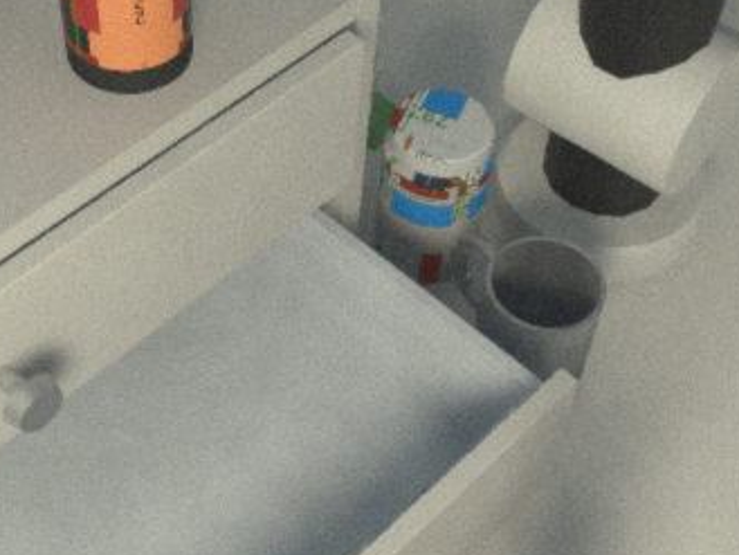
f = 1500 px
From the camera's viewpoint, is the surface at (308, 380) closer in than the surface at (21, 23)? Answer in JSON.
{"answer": false}
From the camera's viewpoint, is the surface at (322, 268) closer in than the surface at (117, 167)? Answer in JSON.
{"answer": false}
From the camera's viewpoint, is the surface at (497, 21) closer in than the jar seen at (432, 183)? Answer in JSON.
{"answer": false}
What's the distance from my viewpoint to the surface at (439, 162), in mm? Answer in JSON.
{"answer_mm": 864}
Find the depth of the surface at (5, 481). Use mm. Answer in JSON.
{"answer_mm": 828}
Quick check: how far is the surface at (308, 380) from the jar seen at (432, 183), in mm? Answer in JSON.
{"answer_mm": 136}
